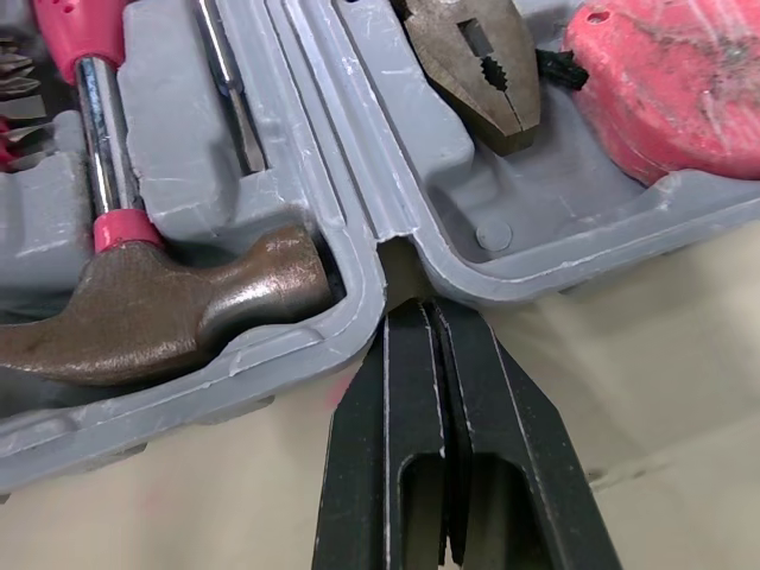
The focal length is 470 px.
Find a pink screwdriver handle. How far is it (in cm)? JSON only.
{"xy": [80, 29], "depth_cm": 11.2}
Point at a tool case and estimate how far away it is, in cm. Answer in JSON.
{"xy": [373, 160], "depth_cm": 9.2}
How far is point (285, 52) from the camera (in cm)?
10.5
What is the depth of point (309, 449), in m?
0.10
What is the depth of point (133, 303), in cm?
8.5
